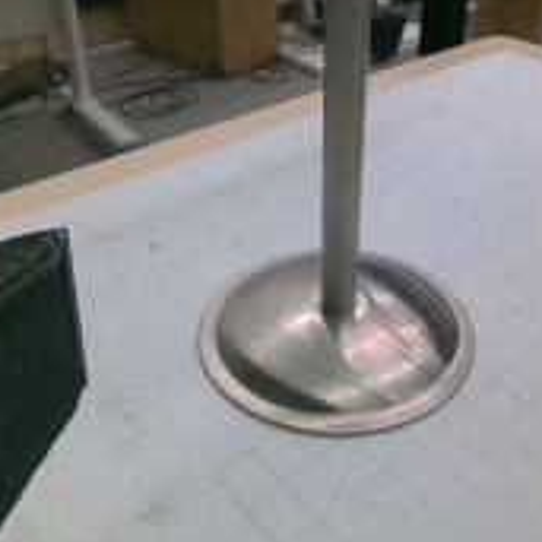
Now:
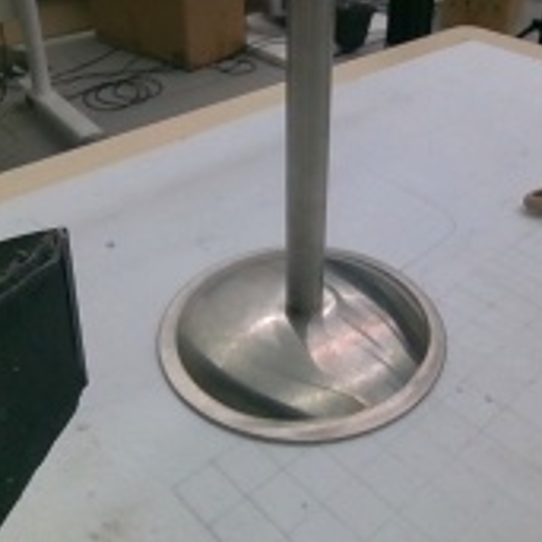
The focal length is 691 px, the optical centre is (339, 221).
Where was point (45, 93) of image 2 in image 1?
[85, 101]
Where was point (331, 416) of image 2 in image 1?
[362, 411]
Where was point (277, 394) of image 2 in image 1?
[311, 389]
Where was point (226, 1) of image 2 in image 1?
[261, 11]
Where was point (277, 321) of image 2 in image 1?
[312, 321]
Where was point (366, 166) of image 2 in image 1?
[397, 173]
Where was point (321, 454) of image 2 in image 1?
[353, 446]
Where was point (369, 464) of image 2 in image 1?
[398, 456]
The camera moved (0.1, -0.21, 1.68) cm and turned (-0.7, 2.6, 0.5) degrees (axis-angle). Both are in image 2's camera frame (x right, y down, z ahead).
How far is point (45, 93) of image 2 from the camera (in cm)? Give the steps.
Same point in image 1: (85, 101)
Lens distortion: small
Corrected for the turn = (85, 101) rotated by (0.7, -2.6, -0.5) degrees = (47, 92)
Disparity in x = 47 − 45 = 2 px, too small to triangulate
Estimated depth ≈ 202.1 cm
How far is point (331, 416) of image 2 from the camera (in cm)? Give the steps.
Same point in image 1: (362, 411)
Lens distortion: small
Corrected for the turn = (362, 411) rotated by (0.7, -2.6, -0.5) degrees = (332, 402)
Disparity in y = 402 − 416 = -14 px
Pixels from centre = 402 − 221 = 181 px
Depth = (focal length × move down − pixels from centre × move ahead) / disparity = (691 × (-0.21) − 181 × 1.68) / (-14) = (-145.11 − 304.08) / (-14) = -449.19 / (-14) = 32.1 cm
